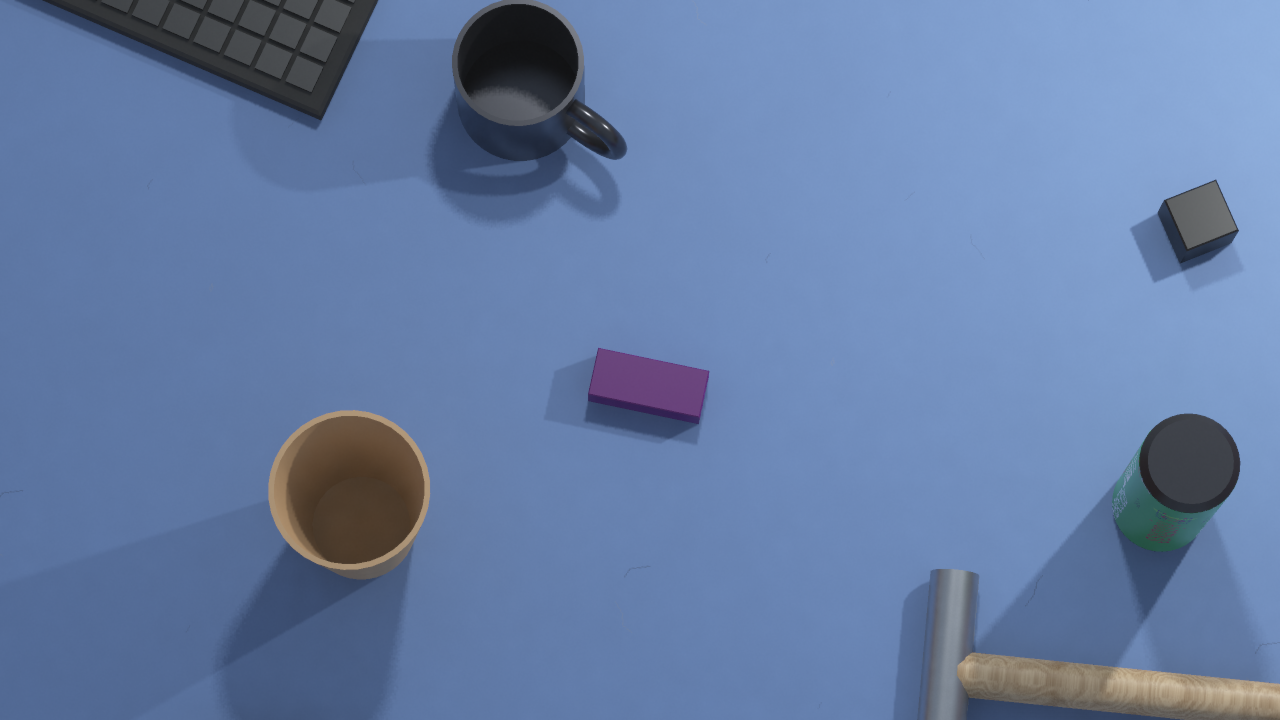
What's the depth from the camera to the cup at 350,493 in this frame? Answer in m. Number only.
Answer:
2.37
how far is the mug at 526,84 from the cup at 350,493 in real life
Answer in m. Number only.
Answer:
0.25
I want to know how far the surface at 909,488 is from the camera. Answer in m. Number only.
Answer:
2.37
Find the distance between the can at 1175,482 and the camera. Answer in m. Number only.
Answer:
2.24
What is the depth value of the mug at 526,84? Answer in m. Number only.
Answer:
2.42
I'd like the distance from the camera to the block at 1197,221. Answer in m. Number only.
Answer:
2.37
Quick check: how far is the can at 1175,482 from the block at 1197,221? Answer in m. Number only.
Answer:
0.20
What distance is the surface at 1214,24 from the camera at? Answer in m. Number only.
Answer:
2.43
